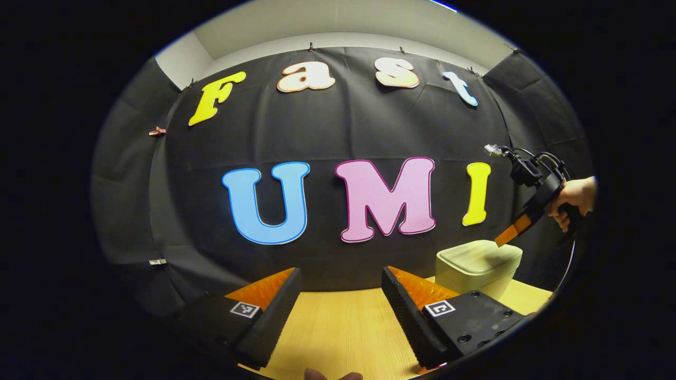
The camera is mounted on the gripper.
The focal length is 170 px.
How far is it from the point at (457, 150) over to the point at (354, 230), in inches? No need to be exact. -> My estimate is 22 inches.
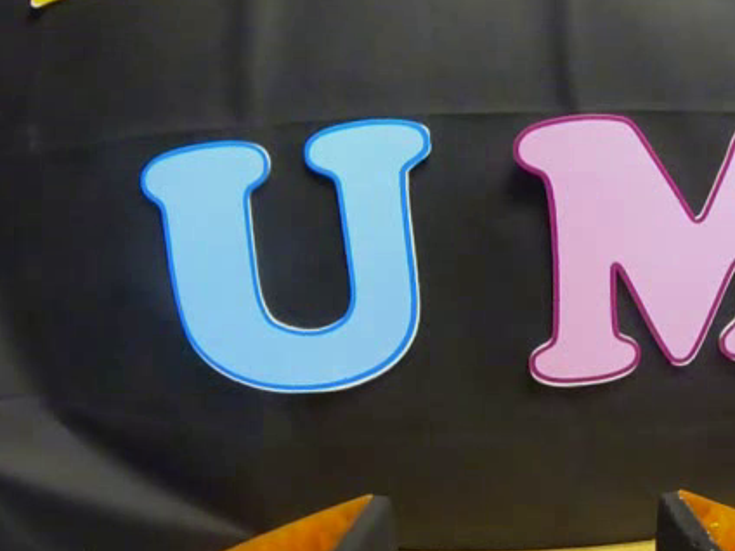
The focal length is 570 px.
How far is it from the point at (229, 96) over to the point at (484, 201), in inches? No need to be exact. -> My estimate is 12 inches.
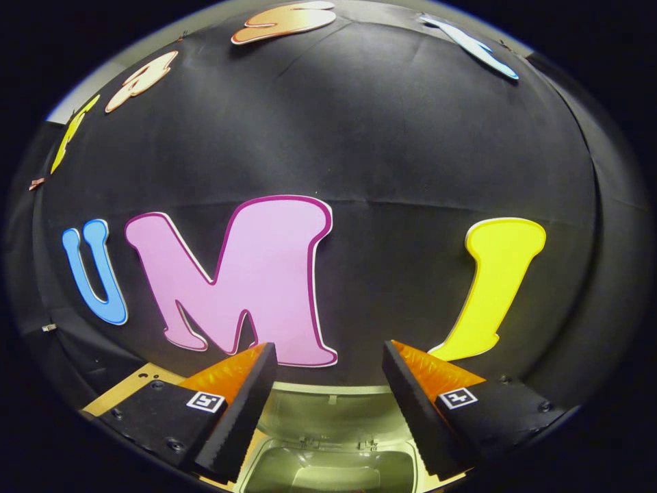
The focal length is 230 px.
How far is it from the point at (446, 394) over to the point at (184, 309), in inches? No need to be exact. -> My estimate is 15 inches.
